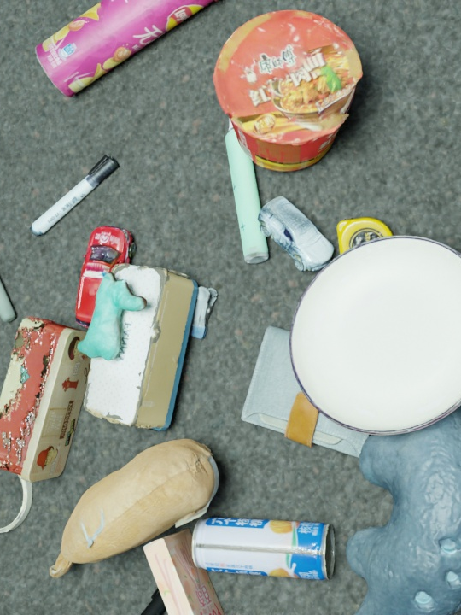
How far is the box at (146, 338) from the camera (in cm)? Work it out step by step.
Endpoints: (158, 268), (126, 425)
Actual size: about 17.1 cm
Size in the image = sqrt((158 - 126)^2 + (425 - 268)^2) = 160 px
Focal length: about 780 px
Depth = focal length * actual size / size in the image = 780 * 17.1 / 160 = 83.4 cm
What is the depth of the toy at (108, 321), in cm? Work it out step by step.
Endpoints: (123, 280), (92, 358)
Actual size: about 8.6 cm
Size in the image = sqrt((123 - 92)^2 + (358 - 280)^2) = 84 px
Depth = focal length * actual size / size in the image = 780 * 8.6 / 84 = 79.9 cm
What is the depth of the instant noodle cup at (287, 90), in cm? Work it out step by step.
Endpoints: (287, 10), (287, 171)
Actual size: about 16.1 cm
Size in the image = 171 - 10 = 161 px
Depth = focal length * actual size / size in the image = 780 * 16.1 / 161 = 78.0 cm
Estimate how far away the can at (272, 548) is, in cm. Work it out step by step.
Endpoints: (191, 543), (333, 552)
Actual size: about 14.0 cm
Size in the image = sqrt((333 - 191)^2 + (552 - 543)^2) = 142 px
Depth = focal length * actual size / size in the image = 780 * 14.0 / 142 = 76.9 cm
